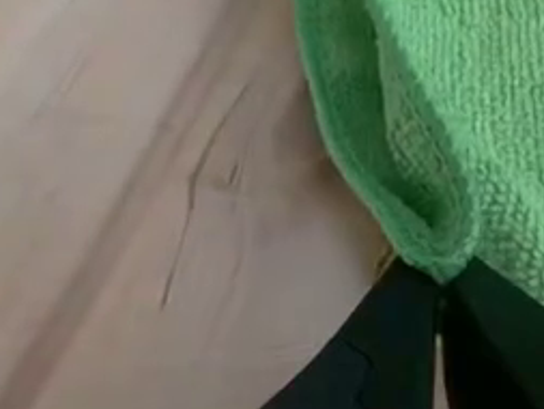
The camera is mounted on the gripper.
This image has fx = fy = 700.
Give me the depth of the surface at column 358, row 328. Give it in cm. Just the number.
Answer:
7.8
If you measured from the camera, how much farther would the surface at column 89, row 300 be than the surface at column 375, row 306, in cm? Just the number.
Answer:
4.5
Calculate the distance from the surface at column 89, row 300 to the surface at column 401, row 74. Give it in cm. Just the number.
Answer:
6.8
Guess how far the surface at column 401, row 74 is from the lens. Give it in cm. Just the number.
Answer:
12.4
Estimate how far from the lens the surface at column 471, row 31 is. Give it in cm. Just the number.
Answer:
13.1
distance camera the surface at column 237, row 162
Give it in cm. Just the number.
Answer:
13.5
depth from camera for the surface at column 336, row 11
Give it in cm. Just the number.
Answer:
13.6
